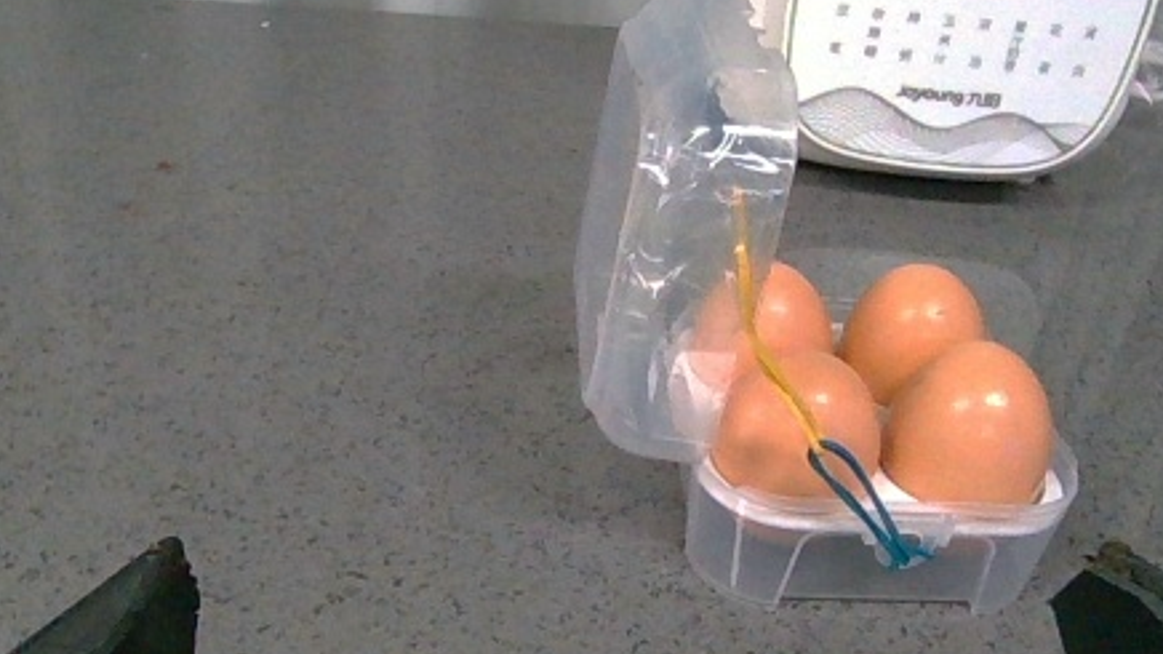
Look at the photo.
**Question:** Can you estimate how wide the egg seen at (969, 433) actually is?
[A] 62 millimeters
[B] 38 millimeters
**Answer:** [B]

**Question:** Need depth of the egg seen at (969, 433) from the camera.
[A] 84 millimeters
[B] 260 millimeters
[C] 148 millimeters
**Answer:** [B]

